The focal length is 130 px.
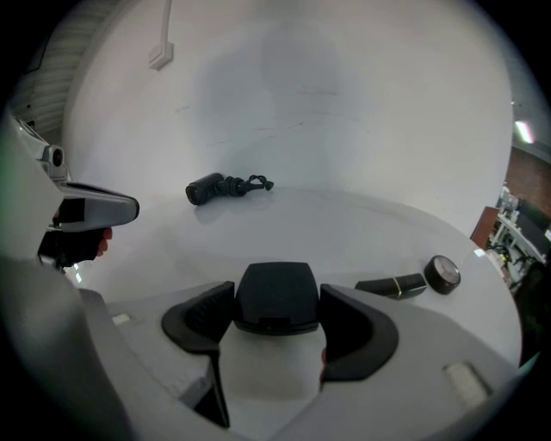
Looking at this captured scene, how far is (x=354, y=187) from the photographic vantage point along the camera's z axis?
36.5cm

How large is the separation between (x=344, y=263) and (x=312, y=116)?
35.9cm

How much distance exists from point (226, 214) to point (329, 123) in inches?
13.97

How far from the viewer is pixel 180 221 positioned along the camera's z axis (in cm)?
28.0

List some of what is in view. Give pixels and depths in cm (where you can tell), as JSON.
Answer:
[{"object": "gold band", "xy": [397, 284]}, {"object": "black rounded-square compact case", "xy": [277, 295], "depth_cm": 10.0}, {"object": "small round black pot", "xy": [442, 274]}]

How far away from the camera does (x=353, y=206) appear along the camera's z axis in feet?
0.854

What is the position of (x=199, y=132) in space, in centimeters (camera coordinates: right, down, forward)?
(-24.9, -28.5, 33.3)

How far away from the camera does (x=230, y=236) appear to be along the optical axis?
0.216 meters

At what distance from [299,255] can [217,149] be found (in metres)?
0.399

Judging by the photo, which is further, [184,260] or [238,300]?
[184,260]

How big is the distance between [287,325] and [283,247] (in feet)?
0.352

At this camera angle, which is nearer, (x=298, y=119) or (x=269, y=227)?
(x=269, y=227)

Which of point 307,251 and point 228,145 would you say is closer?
point 307,251

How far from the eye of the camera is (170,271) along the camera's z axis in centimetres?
15.4

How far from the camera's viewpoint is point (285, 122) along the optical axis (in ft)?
0.994

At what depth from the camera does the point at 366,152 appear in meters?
0.306

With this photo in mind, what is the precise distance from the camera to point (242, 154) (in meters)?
0.363

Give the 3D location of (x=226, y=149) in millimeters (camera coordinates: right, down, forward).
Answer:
(-155, -222, 359)
